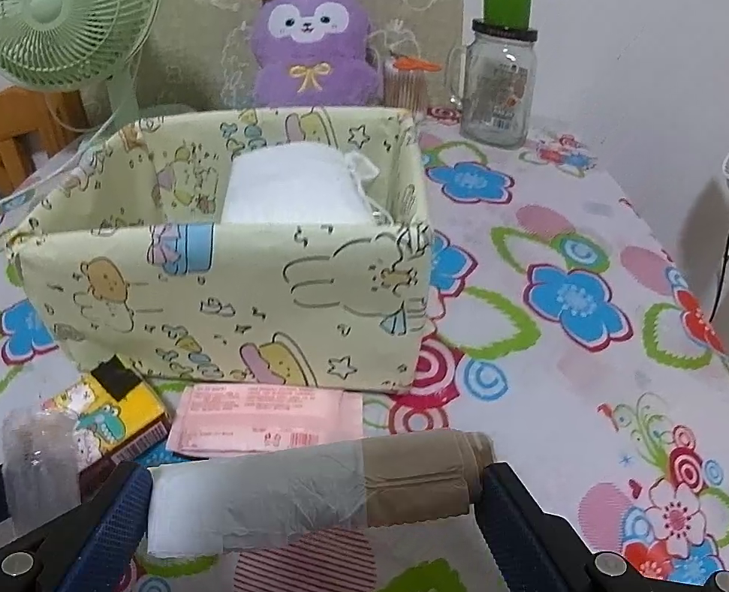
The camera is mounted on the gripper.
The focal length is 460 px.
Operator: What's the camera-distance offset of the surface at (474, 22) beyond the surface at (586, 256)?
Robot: Close to 9.4 centimeters.
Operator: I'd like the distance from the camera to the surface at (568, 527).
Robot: The surface at (568, 527) sits about 8.0 centimeters away.
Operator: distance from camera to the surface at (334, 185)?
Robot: Estimated at 21.0 centimeters.
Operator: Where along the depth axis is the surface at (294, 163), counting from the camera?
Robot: Estimated at 22.4 centimeters.
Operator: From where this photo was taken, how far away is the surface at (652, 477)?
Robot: 19.2 centimeters.
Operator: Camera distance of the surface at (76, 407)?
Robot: Approximately 18.9 centimeters.
